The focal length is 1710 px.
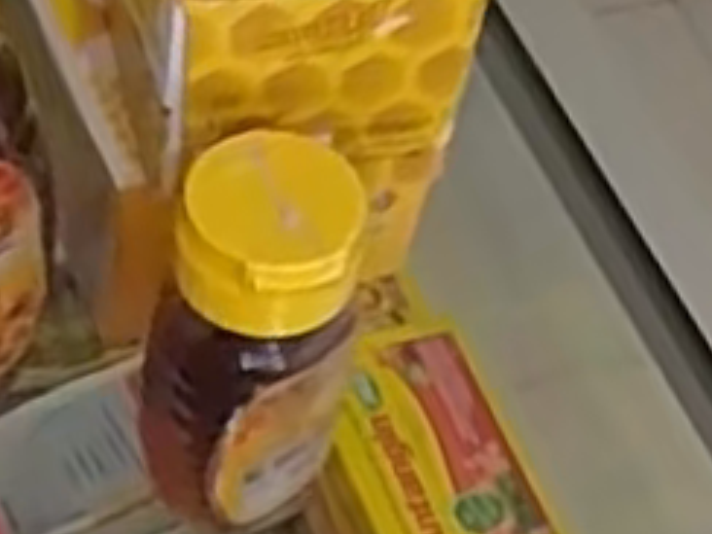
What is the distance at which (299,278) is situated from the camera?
33.9 centimetres

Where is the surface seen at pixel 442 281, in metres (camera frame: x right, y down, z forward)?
(0.035, 0.006, 0.717)

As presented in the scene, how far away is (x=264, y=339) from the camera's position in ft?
1.153

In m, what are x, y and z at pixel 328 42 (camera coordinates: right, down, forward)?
(-0.006, -0.047, 0.364)

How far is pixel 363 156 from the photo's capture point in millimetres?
393

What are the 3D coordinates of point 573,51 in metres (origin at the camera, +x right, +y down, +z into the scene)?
(0.262, -0.261, 2.155)

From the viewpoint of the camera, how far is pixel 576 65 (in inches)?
84.34

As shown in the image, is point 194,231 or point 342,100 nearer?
point 194,231

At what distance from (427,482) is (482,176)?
144 mm

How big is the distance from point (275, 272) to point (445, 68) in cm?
7.1

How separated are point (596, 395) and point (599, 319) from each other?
3.2cm

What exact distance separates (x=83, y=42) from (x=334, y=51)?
9.0 cm

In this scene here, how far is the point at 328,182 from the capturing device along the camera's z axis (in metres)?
0.343

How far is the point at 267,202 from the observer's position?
0.343 meters

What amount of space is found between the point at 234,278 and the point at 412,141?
7.3 centimetres

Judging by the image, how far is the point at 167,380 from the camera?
38.2 centimetres

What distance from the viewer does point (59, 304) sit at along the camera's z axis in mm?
930

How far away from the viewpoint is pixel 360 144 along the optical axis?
1.280 ft

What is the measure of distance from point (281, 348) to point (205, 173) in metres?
0.041

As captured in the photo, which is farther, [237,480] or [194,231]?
[237,480]
